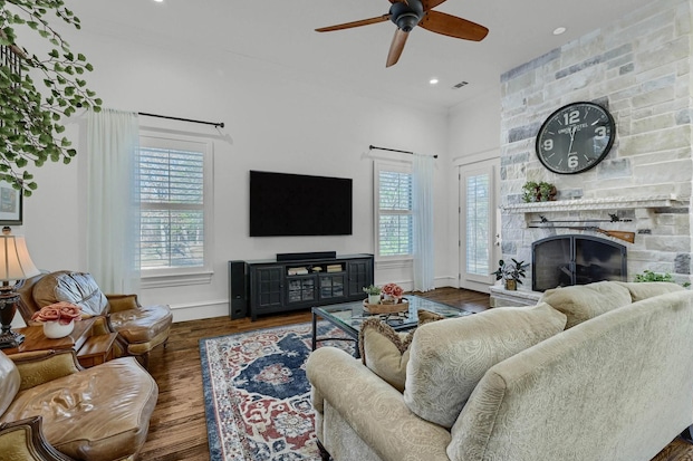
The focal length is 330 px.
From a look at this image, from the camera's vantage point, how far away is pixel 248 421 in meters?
2.04

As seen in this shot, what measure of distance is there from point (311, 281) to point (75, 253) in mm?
2621

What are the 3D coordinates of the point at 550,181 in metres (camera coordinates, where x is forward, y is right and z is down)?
(4.06, 2.51, -0.60)

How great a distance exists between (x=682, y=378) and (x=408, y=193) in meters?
4.32

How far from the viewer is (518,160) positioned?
14.5 ft

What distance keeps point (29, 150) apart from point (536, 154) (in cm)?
469

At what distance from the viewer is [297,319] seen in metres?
4.15

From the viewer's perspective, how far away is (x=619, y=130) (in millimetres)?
3438

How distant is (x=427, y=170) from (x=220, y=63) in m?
3.51

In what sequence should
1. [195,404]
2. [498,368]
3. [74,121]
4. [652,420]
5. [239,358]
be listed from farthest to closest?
[74,121] → [239,358] → [195,404] → [652,420] → [498,368]

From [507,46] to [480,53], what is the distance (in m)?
0.31

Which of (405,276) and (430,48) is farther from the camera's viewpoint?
(405,276)

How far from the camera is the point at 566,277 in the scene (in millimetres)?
3936

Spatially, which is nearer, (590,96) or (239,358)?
(239,358)

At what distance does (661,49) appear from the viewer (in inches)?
123

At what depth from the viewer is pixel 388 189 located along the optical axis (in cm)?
548

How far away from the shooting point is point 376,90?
5.22 m

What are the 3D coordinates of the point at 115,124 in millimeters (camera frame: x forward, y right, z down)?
(3623, -2490, -1144)

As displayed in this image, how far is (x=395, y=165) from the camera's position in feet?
18.2

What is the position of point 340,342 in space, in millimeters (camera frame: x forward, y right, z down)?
(3342, -54, 1117)

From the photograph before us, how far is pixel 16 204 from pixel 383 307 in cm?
327

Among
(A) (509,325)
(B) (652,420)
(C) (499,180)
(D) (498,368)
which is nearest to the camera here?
(D) (498,368)

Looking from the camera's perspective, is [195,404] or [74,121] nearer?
[195,404]
